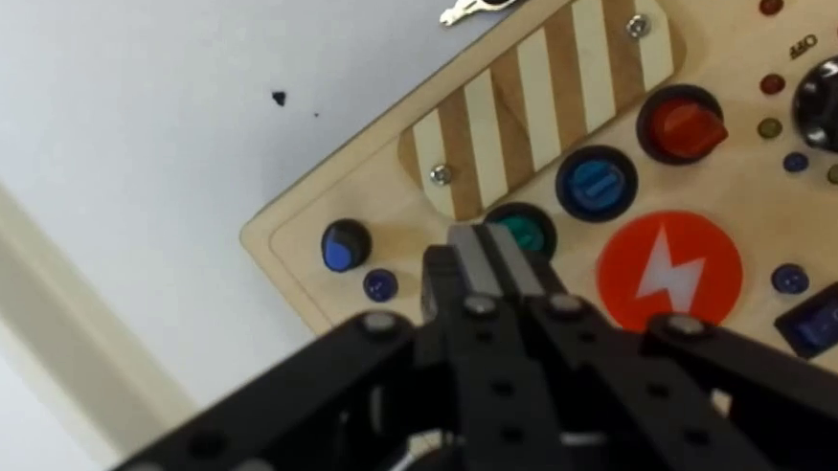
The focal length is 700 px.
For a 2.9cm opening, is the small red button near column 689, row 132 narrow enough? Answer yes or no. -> Yes.
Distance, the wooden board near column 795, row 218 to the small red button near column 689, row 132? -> Approximately 4.2cm.
